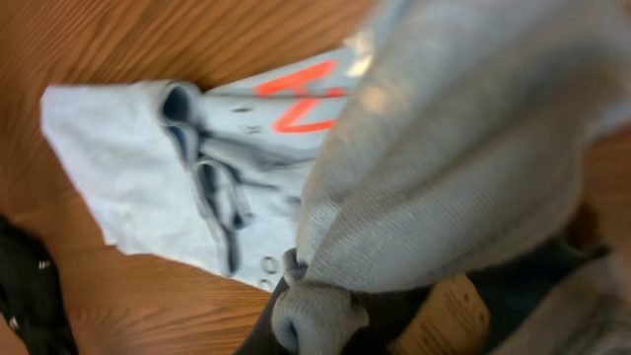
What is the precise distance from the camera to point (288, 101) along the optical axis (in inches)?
8.01

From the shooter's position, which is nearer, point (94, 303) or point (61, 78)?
point (61, 78)

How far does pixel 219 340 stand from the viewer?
1.126 feet

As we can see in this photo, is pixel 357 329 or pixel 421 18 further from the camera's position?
pixel 421 18

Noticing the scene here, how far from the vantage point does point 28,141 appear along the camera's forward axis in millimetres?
387

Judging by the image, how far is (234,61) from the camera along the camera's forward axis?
8.77 inches

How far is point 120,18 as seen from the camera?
256mm

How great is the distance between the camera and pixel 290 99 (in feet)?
0.668

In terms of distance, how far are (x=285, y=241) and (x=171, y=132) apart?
0.119 meters

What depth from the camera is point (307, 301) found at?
0.072 m

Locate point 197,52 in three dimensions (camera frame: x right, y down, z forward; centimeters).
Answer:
(-8.4, -9.1, 23.4)

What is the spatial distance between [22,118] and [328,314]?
47.5cm

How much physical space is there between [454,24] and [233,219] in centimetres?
19.8

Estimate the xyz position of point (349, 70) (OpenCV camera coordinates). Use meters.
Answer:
(0.020, -0.058, 0.176)

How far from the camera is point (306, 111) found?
0.653 ft

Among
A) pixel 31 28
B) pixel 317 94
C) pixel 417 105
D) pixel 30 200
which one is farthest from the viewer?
pixel 30 200

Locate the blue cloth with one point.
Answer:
(433,169)

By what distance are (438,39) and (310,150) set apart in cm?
9.5
